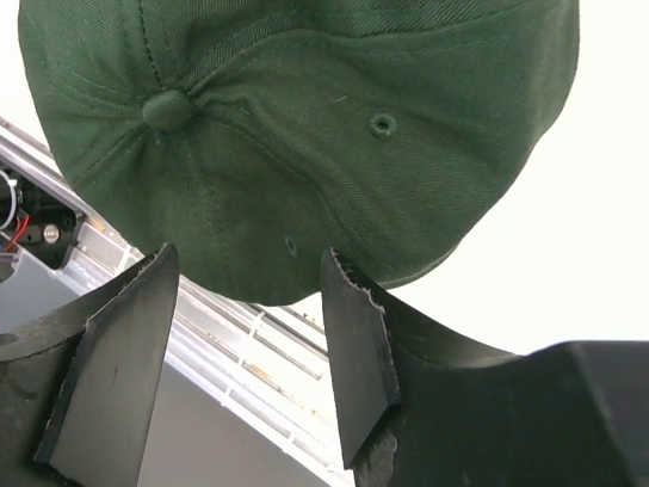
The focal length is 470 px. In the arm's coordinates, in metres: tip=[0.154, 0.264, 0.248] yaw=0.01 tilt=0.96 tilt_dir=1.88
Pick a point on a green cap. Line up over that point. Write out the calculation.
Green cap: at (265, 90)
Where the gripper would land: (274, 254)
Gap right in the image: about 0.012 m
Gap up in the image: about 0.049 m
Image right, in the arm's axes = (cos(yaw), sin(yaw)) = (cos(0.01), sin(0.01)) = (1.000, 0.010)
Image up, in the arm's axes = (-sin(yaw), cos(yaw)) = (-0.010, 1.000)
Move = gap right * image right + gap up * image up = 0.012 * (1.000, 0.010) + 0.049 * (-0.010, 1.000) = (0.012, 0.049) m
Goal = tip + move = (0.154, 0.264) + (0.012, 0.049) = (0.166, 0.313) m
Distance to move = sqrt(0.012^2 + 0.049^2) = 0.050 m
Lined up before the move (within 0.02 m)? 0.050 >= 0.02, so no
